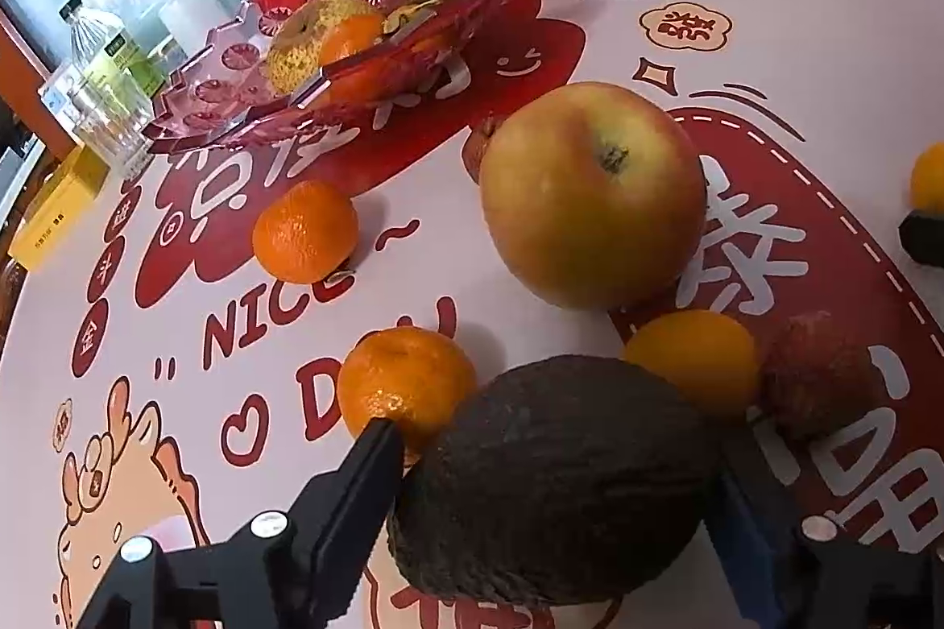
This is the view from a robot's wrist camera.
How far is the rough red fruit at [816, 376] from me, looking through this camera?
10.3 centimeters
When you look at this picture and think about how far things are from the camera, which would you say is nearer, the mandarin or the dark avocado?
the dark avocado
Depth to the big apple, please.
11.8 centimeters
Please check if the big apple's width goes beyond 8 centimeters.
no
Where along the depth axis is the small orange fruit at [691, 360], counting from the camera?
11.6 centimeters
